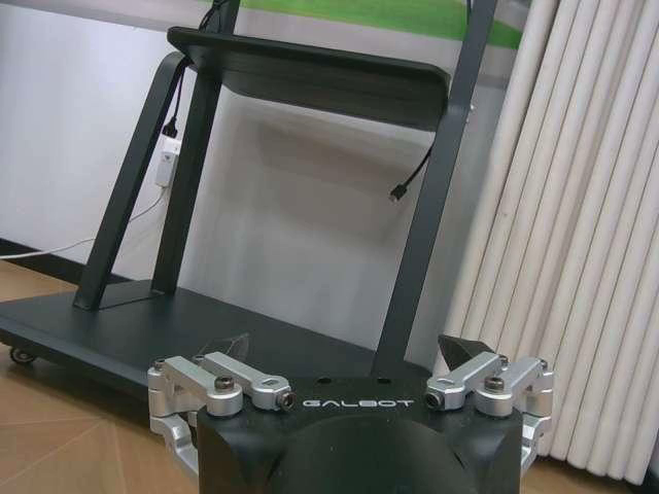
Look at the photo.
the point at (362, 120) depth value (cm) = 90.5
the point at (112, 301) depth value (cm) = 76.6
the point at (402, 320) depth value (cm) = 59.0
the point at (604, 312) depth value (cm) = 69.7
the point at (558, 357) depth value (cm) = 71.1
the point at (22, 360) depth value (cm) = 63.2
